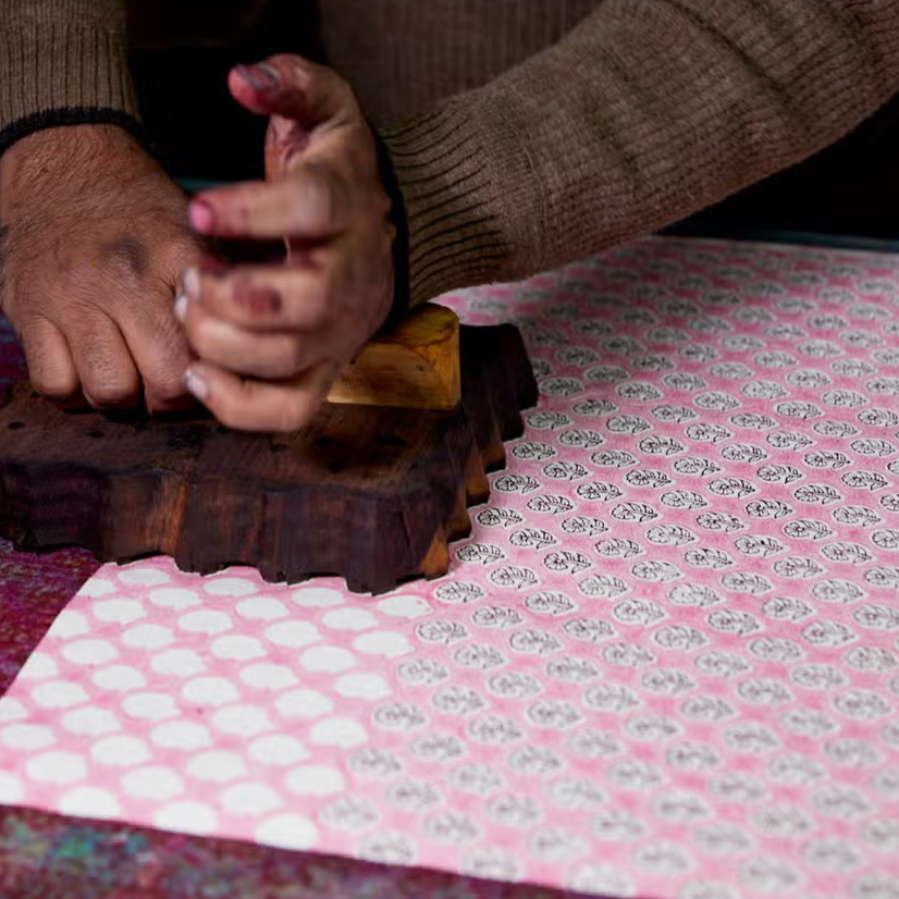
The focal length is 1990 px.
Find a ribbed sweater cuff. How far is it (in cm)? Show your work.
Location: (446, 204)
Edge pixels: (433, 114), (459, 286)
Size in pixels = sqrt((459 - 433)^2 + (286 - 114)^2) = 174 px
Real size ≈ 8.4 cm
Depth = focal length * real size / size in pixels = 1990 * 8.4 / 174 = 96.1 cm
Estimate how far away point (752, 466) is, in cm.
97.9
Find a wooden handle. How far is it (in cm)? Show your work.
Location: (407, 365)
Edge pixels: (329, 402), (458, 339)
Size in pixels = sqrt((458 - 329)^2 + (402 - 339)^2) = 144 px
Real size ≈ 6.8 cm
Depth = focal length * real size / size in pixels = 1990 * 6.8 / 144 = 94.0 cm
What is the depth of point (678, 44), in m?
1.003
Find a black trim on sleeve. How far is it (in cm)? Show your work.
Location: (399, 237)
Edge pixels: (373, 126), (402, 320)
Size in pixels = sqrt((402 - 373)^2 + (320 - 126)^2) = 196 px
Real size ≈ 9.1 cm
Depth = focal length * real size / size in pixels = 1990 * 9.1 / 196 = 92.4 cm
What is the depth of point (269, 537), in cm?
89.2
